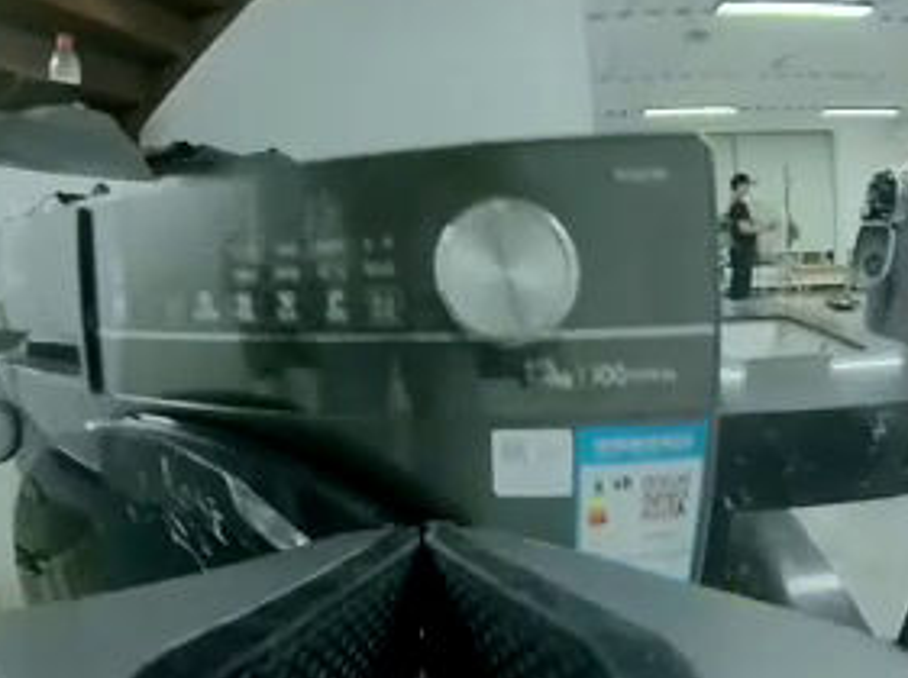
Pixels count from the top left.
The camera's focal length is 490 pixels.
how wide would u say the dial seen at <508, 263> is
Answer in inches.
2.6 in
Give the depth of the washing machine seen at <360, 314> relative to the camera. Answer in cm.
25.0 cm
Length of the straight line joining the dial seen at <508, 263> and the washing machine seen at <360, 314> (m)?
0.082 m
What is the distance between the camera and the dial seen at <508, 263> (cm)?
21.8 cm
